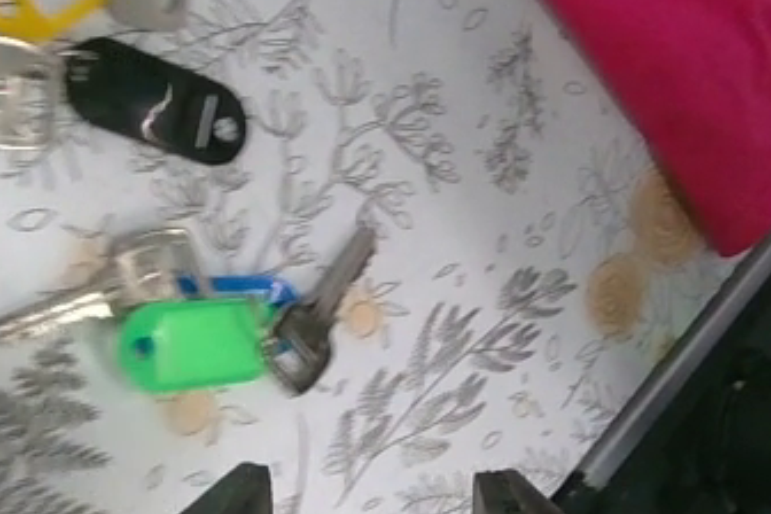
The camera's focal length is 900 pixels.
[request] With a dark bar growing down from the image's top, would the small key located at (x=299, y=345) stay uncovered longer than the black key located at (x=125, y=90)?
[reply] yes
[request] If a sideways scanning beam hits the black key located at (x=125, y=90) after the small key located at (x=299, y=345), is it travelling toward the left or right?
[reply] left
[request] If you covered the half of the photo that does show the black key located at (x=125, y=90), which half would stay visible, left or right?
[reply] right
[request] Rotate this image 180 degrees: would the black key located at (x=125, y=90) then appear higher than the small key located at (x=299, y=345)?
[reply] no
